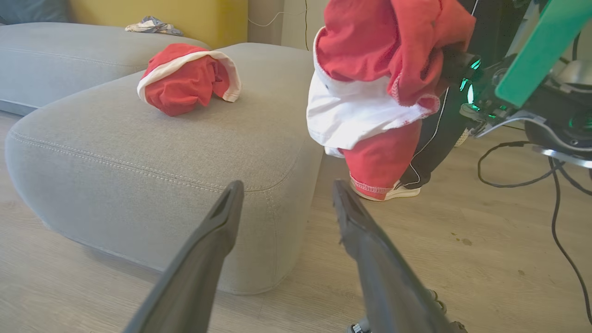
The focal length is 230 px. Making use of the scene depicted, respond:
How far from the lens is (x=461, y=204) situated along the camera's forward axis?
871 mm

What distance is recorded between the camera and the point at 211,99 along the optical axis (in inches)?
17.85

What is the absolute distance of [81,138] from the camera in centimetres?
34.8

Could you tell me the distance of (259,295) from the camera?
1.704ft

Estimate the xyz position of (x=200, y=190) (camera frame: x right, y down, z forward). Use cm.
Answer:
(-13.1, 4.3, 31.7)

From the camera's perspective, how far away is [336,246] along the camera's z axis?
0.661 metres

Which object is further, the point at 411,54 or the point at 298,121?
the point at 298,121

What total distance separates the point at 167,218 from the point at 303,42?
4.711 feet

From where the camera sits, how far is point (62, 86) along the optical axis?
2.552 feet

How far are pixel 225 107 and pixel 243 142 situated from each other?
11.4 cm

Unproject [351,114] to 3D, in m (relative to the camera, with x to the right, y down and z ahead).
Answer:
(0.054, -0.044, 0.215)

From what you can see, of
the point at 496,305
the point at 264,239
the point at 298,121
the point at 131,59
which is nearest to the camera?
the point at 264,239

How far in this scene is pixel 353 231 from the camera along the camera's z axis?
3.11 inches

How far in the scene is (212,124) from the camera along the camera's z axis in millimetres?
390

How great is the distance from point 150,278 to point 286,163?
442mm

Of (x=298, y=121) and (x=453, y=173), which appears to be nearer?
(x=298, y=121)

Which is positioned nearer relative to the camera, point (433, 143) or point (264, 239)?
point (264, 239)

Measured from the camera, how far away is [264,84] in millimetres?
568

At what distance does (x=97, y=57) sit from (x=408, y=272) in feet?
3.378

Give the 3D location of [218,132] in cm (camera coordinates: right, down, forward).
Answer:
(-12.7, -4.6, 37.7)

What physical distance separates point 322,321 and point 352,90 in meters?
0.508

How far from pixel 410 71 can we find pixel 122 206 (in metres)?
0.414

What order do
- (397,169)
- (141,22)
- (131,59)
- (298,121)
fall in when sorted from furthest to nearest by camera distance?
(141,22), (131,59), (298,121), (397,169)
